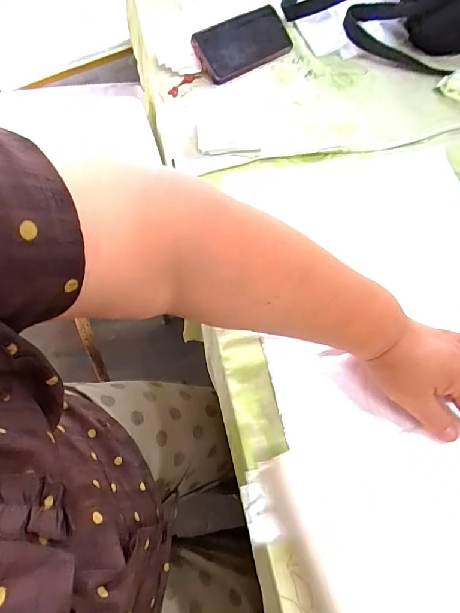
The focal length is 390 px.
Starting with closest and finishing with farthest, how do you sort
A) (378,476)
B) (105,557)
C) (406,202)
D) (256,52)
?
(105,557) < (378,476) < (406,202) < (256,52)

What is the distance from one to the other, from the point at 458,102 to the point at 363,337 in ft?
1.652

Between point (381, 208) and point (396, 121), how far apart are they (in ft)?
0.510

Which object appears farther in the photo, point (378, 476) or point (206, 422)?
point (206, 422)

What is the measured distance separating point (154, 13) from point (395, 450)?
2.844ft

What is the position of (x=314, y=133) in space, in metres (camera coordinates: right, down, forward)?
(0.114, -0.235, 0.565)

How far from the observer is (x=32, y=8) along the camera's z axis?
1280 mm

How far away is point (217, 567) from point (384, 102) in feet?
2.271

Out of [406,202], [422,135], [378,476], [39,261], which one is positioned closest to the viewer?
[39,261]

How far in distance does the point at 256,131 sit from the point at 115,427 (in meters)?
0.420

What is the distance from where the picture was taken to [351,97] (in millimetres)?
616

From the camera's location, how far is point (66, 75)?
1.350m

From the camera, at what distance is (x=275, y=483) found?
326mm

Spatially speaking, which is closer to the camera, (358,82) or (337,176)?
(337,176)

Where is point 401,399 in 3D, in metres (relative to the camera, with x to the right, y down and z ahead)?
(0.151, 0.085, 0.350)

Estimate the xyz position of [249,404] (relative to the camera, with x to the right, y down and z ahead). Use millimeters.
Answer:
(17, 96, 364)

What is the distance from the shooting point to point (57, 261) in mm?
178

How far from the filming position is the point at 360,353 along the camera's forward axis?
0.339 metres

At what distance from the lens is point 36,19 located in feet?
4.279

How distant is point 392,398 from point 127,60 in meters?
1.280

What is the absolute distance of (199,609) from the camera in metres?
0.417

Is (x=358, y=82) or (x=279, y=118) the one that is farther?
(x=358, y=82)

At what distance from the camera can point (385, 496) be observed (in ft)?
1.107
